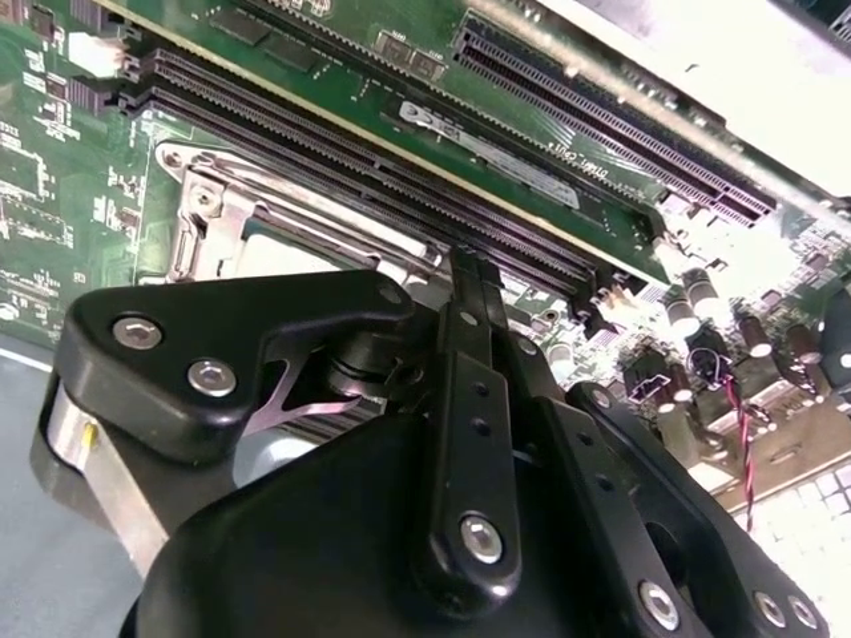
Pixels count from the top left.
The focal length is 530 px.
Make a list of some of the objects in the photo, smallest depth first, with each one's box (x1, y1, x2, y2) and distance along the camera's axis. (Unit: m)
green RAM module: [98, 0, 668, 284], 0.124 m
green motherboard: [0, 0, 848, 380], 0.129 m

